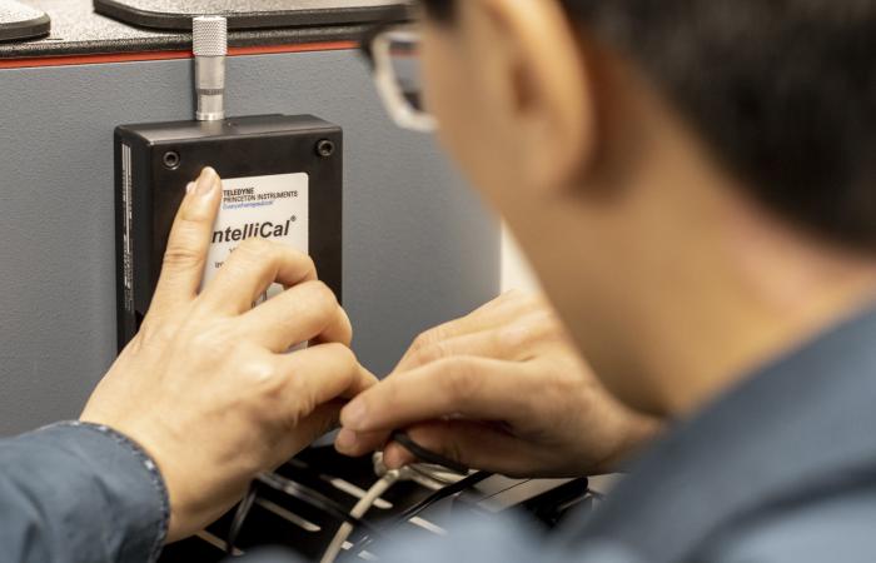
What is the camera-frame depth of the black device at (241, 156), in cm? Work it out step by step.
Edges: (121, 124), (121, 348)
Real span across the view ~ 9.2 cm
Apparent span = 348 - 124 = 224 px
Focal length ~ 2430 px
Depth = focal length * real span / apparent span = 2430 * 9.2 / 224 = 99.8 cm
